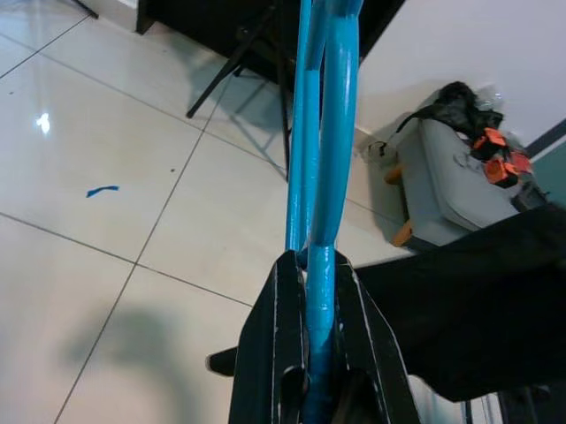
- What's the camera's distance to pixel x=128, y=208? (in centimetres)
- 88 centimetres.
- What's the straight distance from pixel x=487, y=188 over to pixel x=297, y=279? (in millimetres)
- 1207 millimetres.
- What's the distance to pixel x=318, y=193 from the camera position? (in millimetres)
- 72 millimetres.
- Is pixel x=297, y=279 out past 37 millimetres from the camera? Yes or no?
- Yes.
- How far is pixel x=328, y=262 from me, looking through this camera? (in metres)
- 0.08 metres.
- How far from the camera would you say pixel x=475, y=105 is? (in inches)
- 49 inches.
